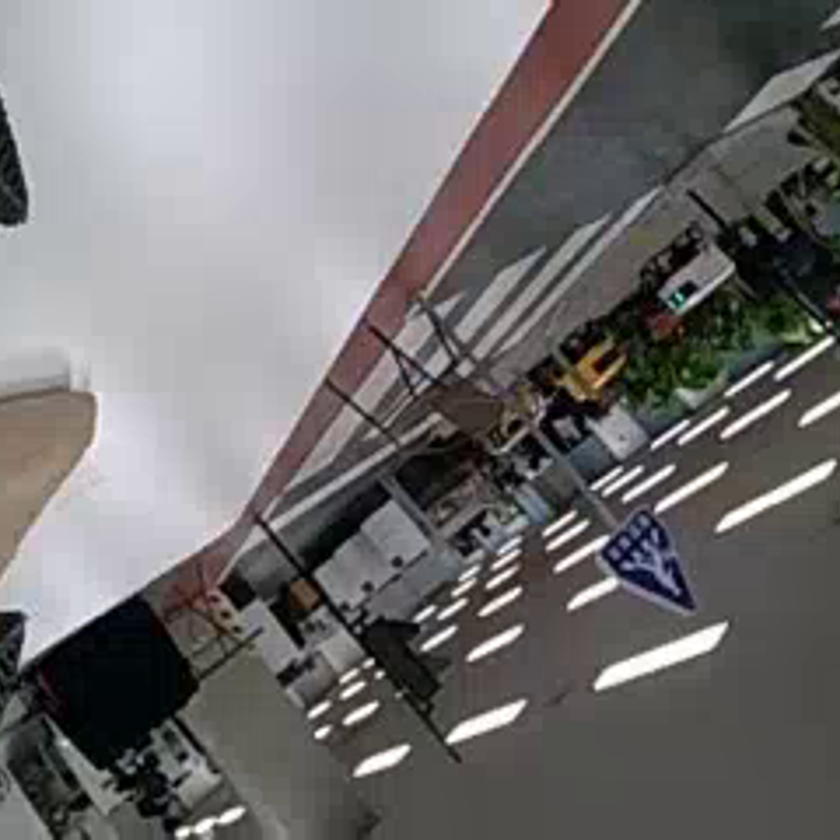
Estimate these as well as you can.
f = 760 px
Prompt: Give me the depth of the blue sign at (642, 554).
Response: I'd say 3.52 metres.

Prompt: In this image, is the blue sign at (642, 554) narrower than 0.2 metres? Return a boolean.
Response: False

